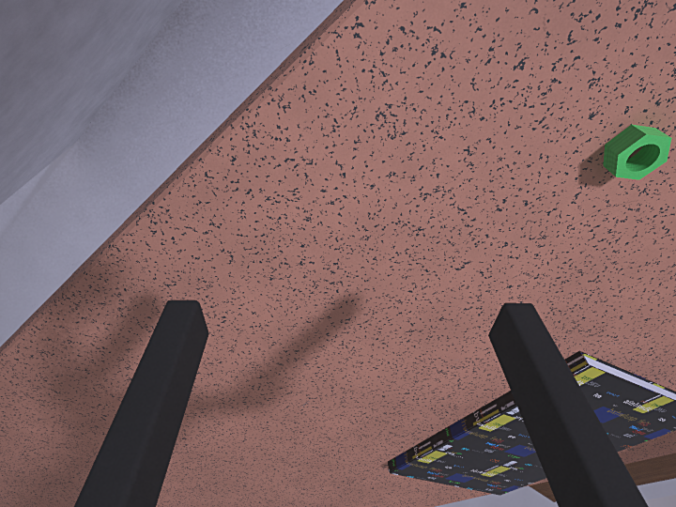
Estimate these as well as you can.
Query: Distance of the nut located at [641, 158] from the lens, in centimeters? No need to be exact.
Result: 16 centimeters.
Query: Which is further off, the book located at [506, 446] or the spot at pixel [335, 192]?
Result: I'd go with the book located at [506, 446].
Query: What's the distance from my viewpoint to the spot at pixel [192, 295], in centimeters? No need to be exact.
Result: Its depth is about 22 centimeters.
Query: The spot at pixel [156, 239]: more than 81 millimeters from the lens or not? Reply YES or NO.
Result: YES
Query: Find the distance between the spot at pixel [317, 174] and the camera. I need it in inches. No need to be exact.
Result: It's about 7 inches away.
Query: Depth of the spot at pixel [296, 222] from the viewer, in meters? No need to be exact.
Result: 0.18 meters.
